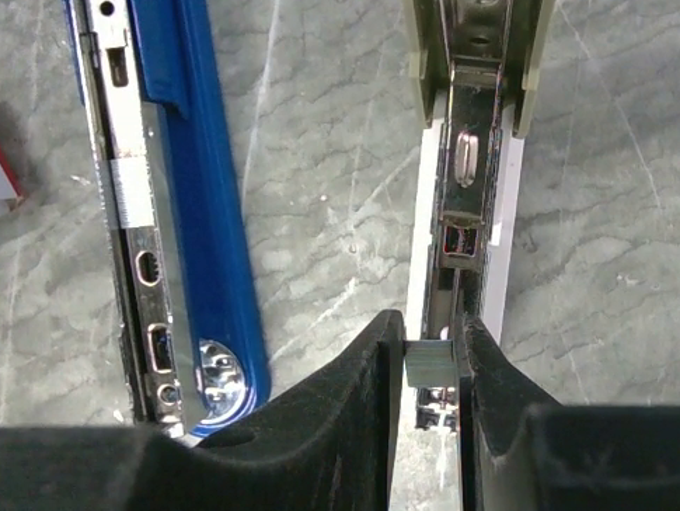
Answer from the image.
In three-dimensional space, how far apart are the spot at pixel [118, 93] and the spot at pixel [379, 21]?
a. 45 mm
b. 76 mm
=> b
Quick one: the spot at pixel [640, 259] nearer the lens than the spot at pixel [216, 326]?
a. Yes
b. No
=> a
What's the camera depth reading for the spot at pixel [118, 93]?
a. 180 mm
b. 106 mm
=> a
From this vantage point, how far off is the spot at pixel [379, 21]?
a. 185 mm
b. 352 mm
c. 98 mm
=> a
Estimate the distance from the camera to the spot at pixel [376, 235].
a. 753 mm
b. 99 mm
c. 383 mm
d. 195 mm
=> d
How far away does the spot at pixel [351, 233] sit from the point where this was shot?
a. 197 mm
b. 837 mm
c. 1726 mm
d. 406 mm
=> a
